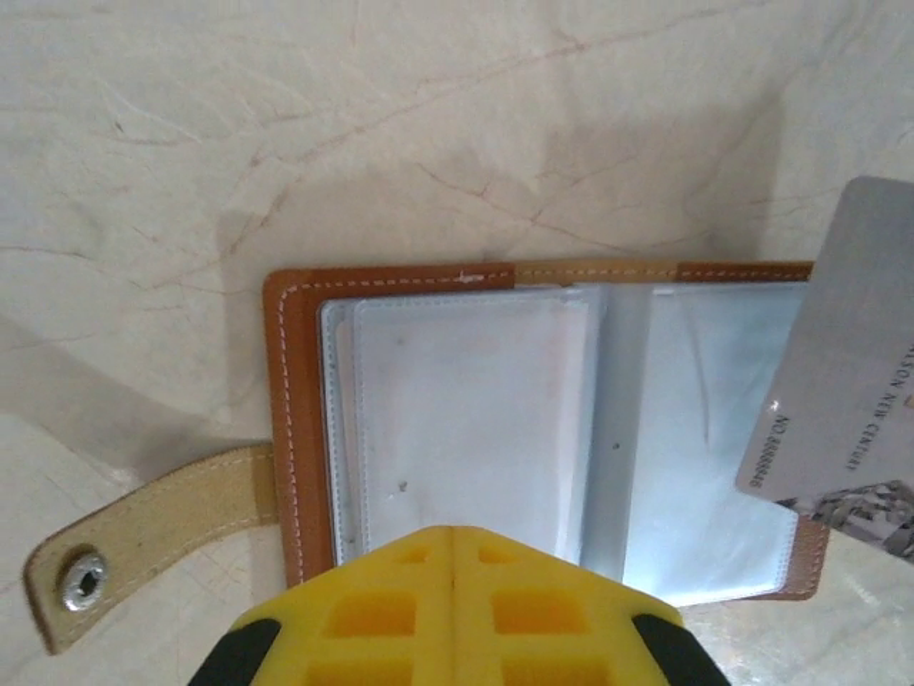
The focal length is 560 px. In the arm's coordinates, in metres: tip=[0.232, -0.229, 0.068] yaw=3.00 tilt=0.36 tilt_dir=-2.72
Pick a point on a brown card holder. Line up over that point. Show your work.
Brown card holder: pixel (294, 413)
Where the gripper would land: (398, 452)
Error right in the image ~ -0.023 m
Error up in the image ~ 0.011 m
Image right, in the arm's axes = (cos(yaw), sin(yaw)) = (cos(3.00), sin(3.00)) = (-0.990, 0.141)
Image up, in the arm's axes = (-sin(yaw), cos(yaw)) = (-0.141, -0.990)
Move = error right * image right + error up * image up = -0.023 * (-0.990, 0.141) + 0.011 * (-0.141, -0.990) = (0.021, -0.014) m
New position = tip + move = (0.232, -0.229) + (0.021, -0.014) = (0.253, -0.243) m
Length of the move = sqrt(0.021**2 + (-0.014)**2) = 0.025 m
Lined up to begin with (within 0.02 m)? 0.025 >= 0.02, so no
